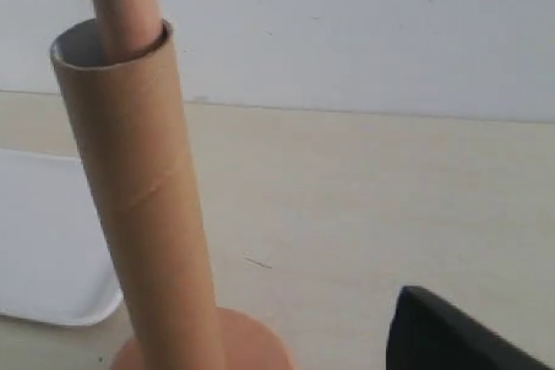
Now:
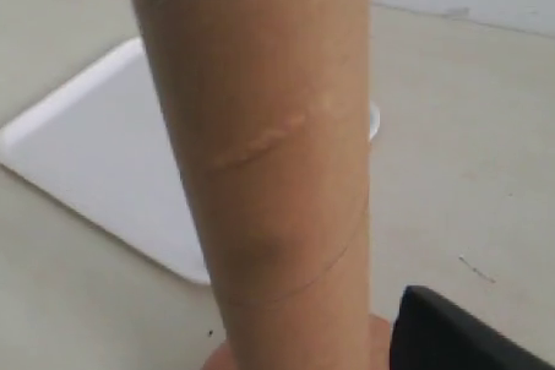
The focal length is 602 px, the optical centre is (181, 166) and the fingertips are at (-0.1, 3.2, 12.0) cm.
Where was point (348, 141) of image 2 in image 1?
[189, 181]
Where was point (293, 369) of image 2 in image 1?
[182, 326]
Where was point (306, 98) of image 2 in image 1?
[171, 162]
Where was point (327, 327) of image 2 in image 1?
[196, 292]
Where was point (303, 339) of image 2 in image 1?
[186, 302]
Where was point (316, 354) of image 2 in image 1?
[193, 312]
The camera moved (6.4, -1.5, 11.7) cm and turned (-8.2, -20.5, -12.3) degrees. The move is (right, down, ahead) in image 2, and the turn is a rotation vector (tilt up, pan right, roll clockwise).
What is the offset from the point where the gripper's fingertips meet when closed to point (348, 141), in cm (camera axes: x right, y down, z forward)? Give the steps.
In image 1: (189, 181)
Lens distortion: small
Without the rotation = (189, 181) rotated by (8.2, 20.5, 12.3) degrees = (421, 118)
Disparity in x = 421 - 348 = 73 px
Pixels from centre = 421 - 181 = 240 px
Depth = (focal length · move right - pixels from centre · move ahead) / disparity = (602 · 6.4 - 240 · 11.7) / 73 = (3852.8 - 2808) / 73 = 1044.8 / 73 = 14.3 cm
Right of the camera = (x - centre x) · depth / focal length = (348 - 181) · 14.3 / 602 = 4.0 cm
Down from the camera = (y - centre y) · depth / focal length = (141 - 166) · 14.3 / 602 = -0.6 cm
Offset = (right, down, depth) - fingertips = (4.0, -0.6, 14.3) - (-0.1, 3.2, 12.0) = (4.1, -3.8, 2.3) cm
If I closed now, would that point be between the fingertips? no
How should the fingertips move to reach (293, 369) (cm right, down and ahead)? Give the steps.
In image 1: (182, 326)
Lens distortion: small
Without the rotation = (182, 326) rotated by (8.2, 20.5, 12.3) degrees = (375, 263)
Disparity in y = 263 - 369 = -106 px
Pixels from centre = 263 - 166 = 97 px
Depth = (focal length · move down - pixels from centre · move ahead) / disparity = (602 · (-1.5) - 97 · 11.7) / (-106) = (-903 - 1134.9) / (-106) = -2037.9 / (-106) = 19.2 cm
Right of the camera = (x - centre x) · depth / focal length = (293 - 181) · 19.2 / 602 = 3.6 cm
Down from the camera = (y - centre y) · depth / focal length = (369 - 166) · 19.2 / 602 = 6.5 cm
Offset = (right, down, depth) - fingertips = (3.6, 6.5, 19.2) - (-0.1, 3.2, 12.0) = (3.7, 3.3, 7.2) cm
If I closed now, would that point be between the fingertips? no
